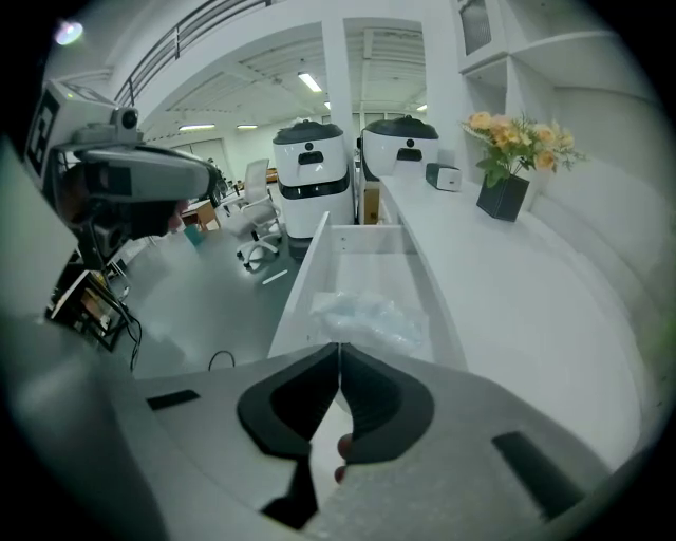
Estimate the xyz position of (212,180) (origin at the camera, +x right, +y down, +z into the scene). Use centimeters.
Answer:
(-9.0, -5.8, 8.6)

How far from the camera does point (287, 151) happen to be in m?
0.921

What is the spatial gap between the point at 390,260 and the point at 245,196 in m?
1.657

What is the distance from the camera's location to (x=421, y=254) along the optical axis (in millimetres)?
228

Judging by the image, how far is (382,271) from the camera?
1.272ft

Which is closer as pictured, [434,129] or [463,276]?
[463,276]

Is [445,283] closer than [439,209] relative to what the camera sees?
Yes

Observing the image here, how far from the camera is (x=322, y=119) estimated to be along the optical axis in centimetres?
433.8

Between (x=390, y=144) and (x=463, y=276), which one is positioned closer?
(x=463, y=276)

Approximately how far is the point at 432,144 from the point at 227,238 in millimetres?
2645

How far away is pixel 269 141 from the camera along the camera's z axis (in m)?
4.945

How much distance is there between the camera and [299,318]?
19.9 cm

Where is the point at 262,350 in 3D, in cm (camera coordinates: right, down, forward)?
(-47.9, 53.5, 84.3)

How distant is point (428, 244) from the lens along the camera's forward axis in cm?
23.8

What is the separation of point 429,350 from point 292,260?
4.641 feet

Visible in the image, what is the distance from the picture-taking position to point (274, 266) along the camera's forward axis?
144.3 cm

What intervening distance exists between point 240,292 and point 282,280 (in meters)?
0.391
